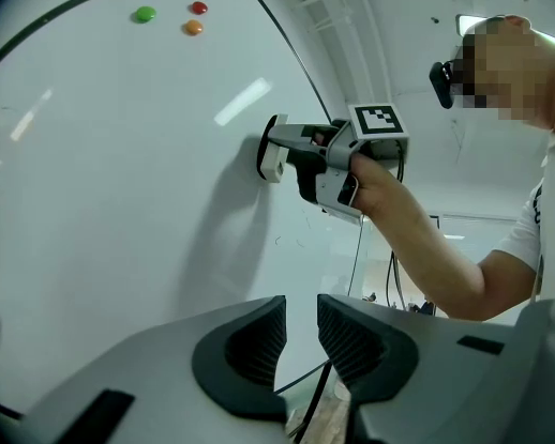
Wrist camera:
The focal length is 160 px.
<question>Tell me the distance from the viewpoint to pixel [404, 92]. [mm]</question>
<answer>Approximately 1307 millimeters.</answer>
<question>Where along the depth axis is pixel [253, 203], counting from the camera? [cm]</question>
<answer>Estimated at 27.9 centimeters.</answer>
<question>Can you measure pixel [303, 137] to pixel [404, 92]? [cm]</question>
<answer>My estimate is 243.2 centimeters.</answer>
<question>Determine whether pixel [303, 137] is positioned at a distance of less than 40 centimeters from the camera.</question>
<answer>Yes</answer>
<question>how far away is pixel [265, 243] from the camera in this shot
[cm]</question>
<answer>30.4 centimeters from the camera.</answer>
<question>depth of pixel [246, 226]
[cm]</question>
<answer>27.0 centimeters or so.</answer>
